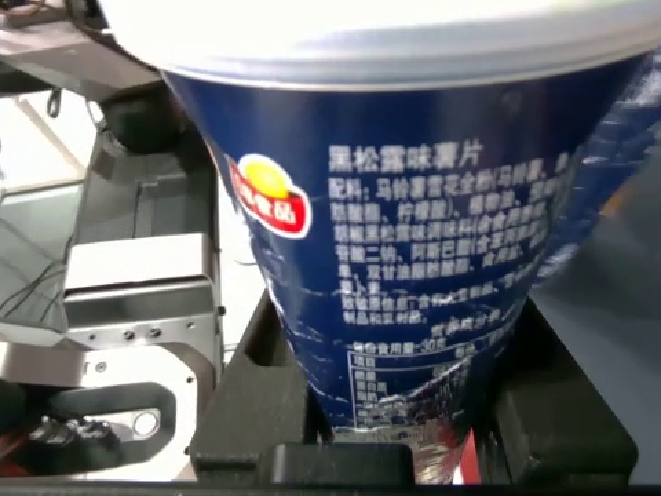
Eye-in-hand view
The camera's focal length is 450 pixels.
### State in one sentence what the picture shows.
A dark blue container with a white lid and white Chinese text is held up close between black gripper jaws.

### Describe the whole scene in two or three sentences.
A dark blue container with a white lid, a red and yellow logo and white Chinese text fills most of the view, with black gripper jaws around its lower part. To the left there is grey and black metal equipment with some thin cables. A dark grey surface and part of another shiny blue item are visible on the right.

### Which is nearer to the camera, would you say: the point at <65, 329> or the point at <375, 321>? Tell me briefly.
That would be the point at <375, 321>.

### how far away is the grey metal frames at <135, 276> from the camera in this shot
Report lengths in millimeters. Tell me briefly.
Roughly 443 mm from the viewpoint.

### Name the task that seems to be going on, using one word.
Grasping

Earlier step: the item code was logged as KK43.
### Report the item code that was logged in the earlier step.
The item code logged earlier was KK43.

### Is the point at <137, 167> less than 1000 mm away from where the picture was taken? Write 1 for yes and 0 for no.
1

